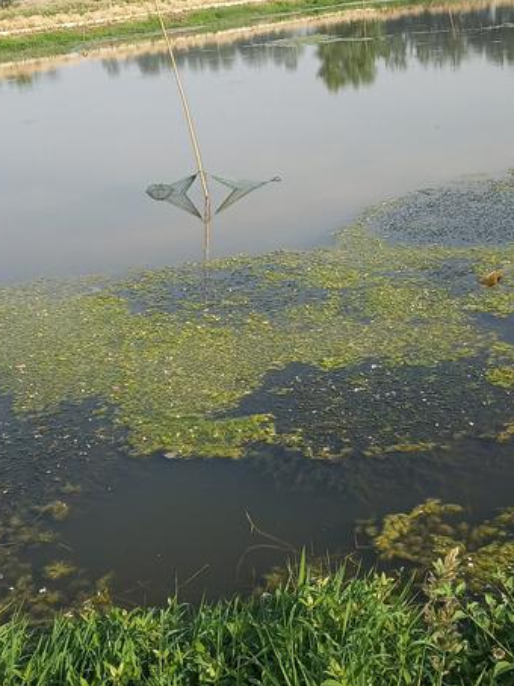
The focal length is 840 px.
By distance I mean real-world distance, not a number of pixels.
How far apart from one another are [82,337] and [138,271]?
63.1 inches

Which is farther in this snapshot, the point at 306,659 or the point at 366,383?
the point at 366,383

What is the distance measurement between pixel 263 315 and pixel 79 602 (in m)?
3.24

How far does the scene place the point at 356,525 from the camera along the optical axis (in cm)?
389

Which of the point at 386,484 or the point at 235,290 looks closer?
the point at 386,484

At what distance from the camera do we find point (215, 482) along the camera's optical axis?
438cm

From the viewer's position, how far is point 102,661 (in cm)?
239

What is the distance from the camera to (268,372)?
548 cm

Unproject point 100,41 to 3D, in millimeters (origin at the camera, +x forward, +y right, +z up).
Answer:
(31856, -5863, 11255)

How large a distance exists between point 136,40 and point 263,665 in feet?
105

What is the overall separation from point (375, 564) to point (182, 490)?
3.92 ft

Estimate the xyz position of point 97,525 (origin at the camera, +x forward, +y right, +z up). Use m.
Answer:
(4.17, -0.80, -0.92)

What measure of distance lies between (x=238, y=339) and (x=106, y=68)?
20249 mm

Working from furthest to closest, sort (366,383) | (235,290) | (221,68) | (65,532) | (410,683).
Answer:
(221,68)
(235,290)
(366,383)
(65,532)
(410,683)

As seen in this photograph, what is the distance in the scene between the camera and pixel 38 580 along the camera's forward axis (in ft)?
12.5

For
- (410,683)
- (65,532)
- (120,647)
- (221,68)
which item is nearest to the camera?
(410,683)

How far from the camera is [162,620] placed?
2.65 m

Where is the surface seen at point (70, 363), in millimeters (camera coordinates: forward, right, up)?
(5987, -1336, -150)

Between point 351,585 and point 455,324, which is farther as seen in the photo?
point 455,324

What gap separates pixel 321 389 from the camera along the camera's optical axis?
516 cm

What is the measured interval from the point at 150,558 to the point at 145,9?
3675 cm

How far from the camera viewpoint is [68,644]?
270 cm

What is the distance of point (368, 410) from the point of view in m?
4.83
